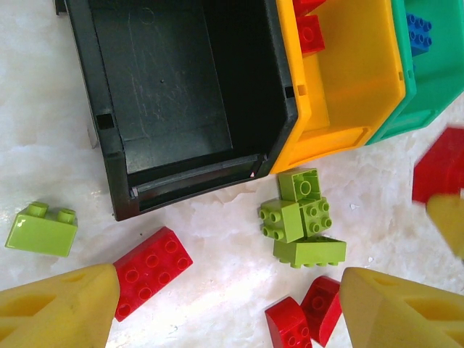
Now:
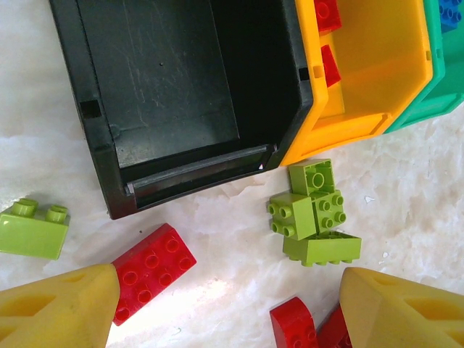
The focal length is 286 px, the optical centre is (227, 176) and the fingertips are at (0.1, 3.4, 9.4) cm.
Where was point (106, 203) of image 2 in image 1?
[113, 205]
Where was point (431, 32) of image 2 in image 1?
[402, 56]
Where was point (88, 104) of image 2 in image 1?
[103, 117]
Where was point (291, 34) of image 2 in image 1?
[278, 57]
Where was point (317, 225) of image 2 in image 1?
[305, 230]
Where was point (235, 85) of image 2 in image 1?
[228, 100]
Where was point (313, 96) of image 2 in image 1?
[298, 112]
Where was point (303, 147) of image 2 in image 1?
[290, 157]
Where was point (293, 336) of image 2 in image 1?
[288, 333]
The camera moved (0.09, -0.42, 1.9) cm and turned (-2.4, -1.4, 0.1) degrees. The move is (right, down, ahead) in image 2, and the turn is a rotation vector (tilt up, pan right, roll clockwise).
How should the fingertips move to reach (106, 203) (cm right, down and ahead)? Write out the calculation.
In image 1: (113, 205)
Lens distortion: small
With the camera's turn undone = (113, 205) rotated by (2.4, 1.4, -0.1) degrees = (121, 193)
Parallax in x = 121 − 106 = 15 px
Pixels from centre = 121 − 227 = -106 px
Depth = (focal length × move right − pixels from centre × move ahead) ÷ parallax = (286 × 0.09 − (-106) × 1.9) ÷ 15 = (25.74 − (-201.4)) ÷ 15 = 227.14 ÷ 15 = 15.1 cm
Right of the camera = (x − centre x) × depth ÷ focal length = (106 − 227) × 15.1 ÷ 286 = -6.4 cm
Down from the camera = (y − centre y) × depth ÷ focal length = (203 − 176) × 15.1 ÷ 286 = 1.4 cm
Offset = (right, down, depth) − fingertips = (-6.4, 1.4, 15.1) − (0.1, 3.4, 9.4) = (-6.5, -2.0, 5.7) cm
Would the fingertips close on that exact spot? no
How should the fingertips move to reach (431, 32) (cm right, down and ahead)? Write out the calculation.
In image 1: (402, 56)
Lens distortion: small
With the camera's turn undone = (402, 56) rotated by (2.4, 1.4, -0.1) degrees = (415, 39)
Parallax in x = 415 − 431 = -16 px
Pixels from centre = 415 − 227 = 188 px
Depth = (focal length × move right − pixels from centre × move ahead) ÷ parallax = (286 × 0.09 − 188 × 1.9) ÷ (-16) = (25.74 − 357.2) ÷ (-16) = -331.46 ÷ (-16) = 20.7 cm
Right of the camera ≈ 15.0 cm
Down from the camera ≈ -10.5 cm
Offset = (right, down, depth) − fingertips = (15.0, -10.5, 20.7) − (0.1, 3.4, 9.4) = (14.9, -13.9, 11.3) cm
Would the fingertips close on that exact spot? no
